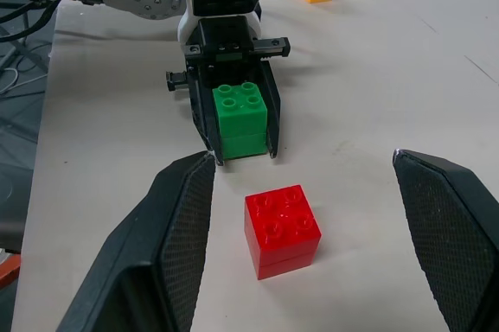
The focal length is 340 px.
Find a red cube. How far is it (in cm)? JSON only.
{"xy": [282, 229], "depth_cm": 17.1}
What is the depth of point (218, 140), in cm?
23.0
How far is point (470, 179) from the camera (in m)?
0.074
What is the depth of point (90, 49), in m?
0.304
